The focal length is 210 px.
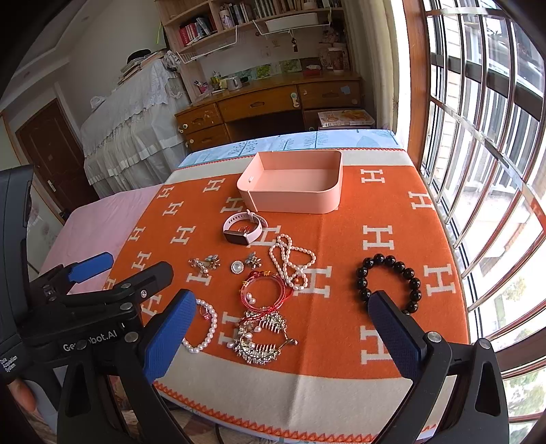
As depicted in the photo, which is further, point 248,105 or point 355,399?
point 248,105

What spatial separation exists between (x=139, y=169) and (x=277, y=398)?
182.7 centimetres

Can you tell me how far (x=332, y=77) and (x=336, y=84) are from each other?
0.051m

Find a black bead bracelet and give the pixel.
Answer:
(389, 282)

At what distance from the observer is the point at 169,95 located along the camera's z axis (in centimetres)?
109.9

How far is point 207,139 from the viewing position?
126.0 centimetres

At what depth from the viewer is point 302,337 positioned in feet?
0.714

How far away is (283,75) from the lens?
1171mm

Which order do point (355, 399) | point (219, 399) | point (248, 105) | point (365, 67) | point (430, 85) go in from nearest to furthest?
point (355, 399), point (219, 399), point (430, 85), point (365, 67), point (248, 105)

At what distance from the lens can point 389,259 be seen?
0.807ft

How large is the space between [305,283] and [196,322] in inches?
6.36

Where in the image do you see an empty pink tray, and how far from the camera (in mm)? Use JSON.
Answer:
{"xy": [293, 184], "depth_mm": 393}

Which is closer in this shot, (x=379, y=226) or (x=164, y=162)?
(x=379, y=226)

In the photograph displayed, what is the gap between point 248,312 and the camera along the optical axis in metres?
0.249

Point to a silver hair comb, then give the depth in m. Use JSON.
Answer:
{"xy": [260, 357], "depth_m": 0.210}

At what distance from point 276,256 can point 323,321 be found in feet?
0.379

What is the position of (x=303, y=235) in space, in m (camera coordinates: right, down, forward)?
(0.032, 0.001, 0.311)

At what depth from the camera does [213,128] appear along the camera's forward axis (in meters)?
1.192

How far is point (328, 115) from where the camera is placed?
865 millimetres

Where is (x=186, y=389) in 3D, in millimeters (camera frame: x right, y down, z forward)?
(-122, 199, 193)
